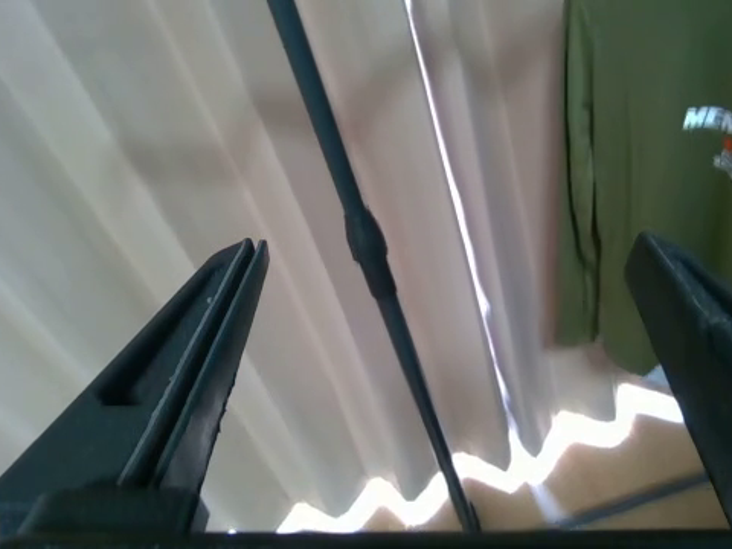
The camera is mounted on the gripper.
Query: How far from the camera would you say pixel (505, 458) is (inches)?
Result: 42.5
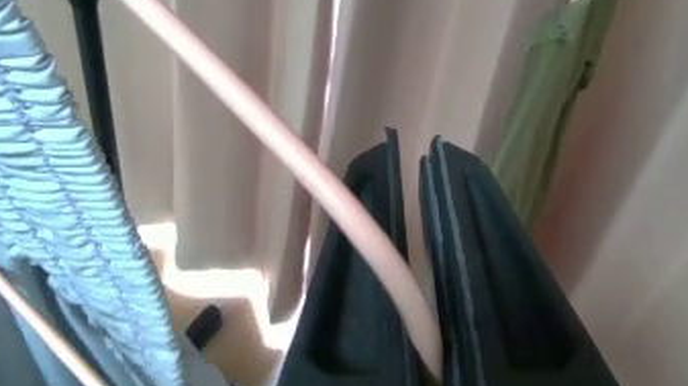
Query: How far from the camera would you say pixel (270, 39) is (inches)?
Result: 32.3
